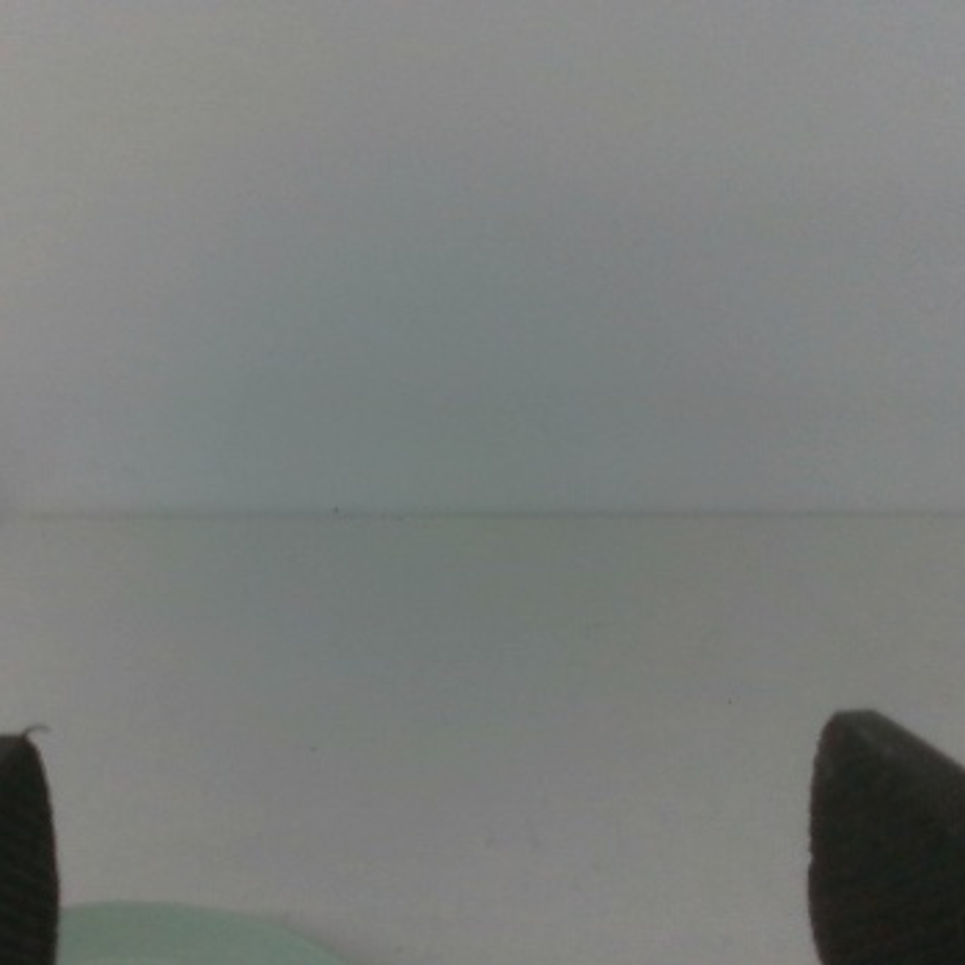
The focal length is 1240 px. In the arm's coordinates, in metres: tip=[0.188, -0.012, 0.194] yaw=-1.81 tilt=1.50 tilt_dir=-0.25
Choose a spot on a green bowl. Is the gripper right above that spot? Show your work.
Green bowl: pixel (133, 947)
Spot straight below the gripper: below the picture
Error right in the picture: about -0.074 m
Error up in the picture: about 0.185 m
Picture right, in the arm's axes = (cos(yaw), sin(yaw)) = (cos(-1.81), sin(-1.81)) = (-0.237, -0.972)
Picture up, in the arm's axes = (-sin(yaw), cos(yaw)) = (0.972, -0.237)
Move = error right * picture right + error up * picture up = -0.074 * (-0.237, -0.972) + 0.185 * (0.972, -0.237) = (0.197, 0.028) m
New position = tip + move = (0.188, -0.012) + (0.197, 0.028) = (0.385, 0.016) m
Length of the move = sqrt(0.197^2 + 0.028^2) = 0.199 m
Lined up (within 0.02 m)? 0.199 >= 0.02, so no
